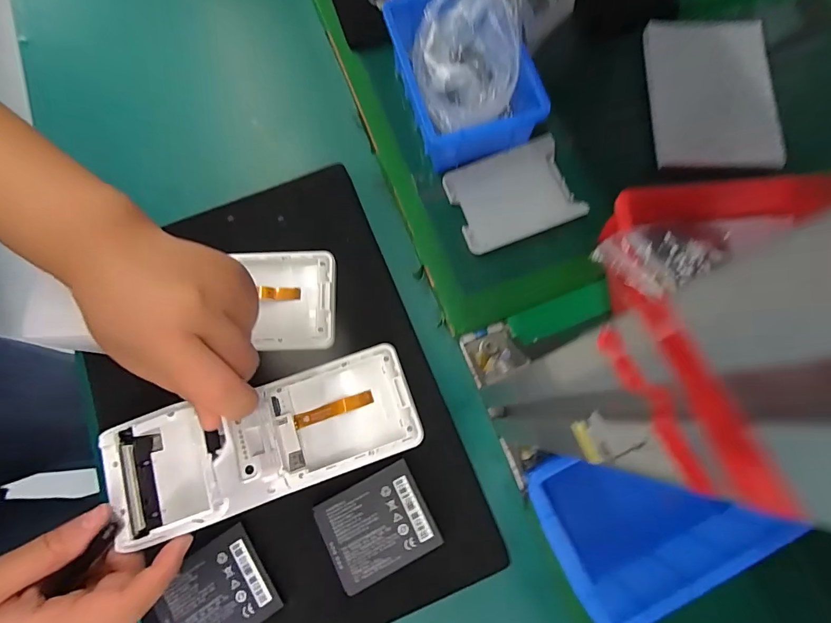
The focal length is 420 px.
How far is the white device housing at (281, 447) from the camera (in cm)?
29.3
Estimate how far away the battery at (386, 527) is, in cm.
29.2
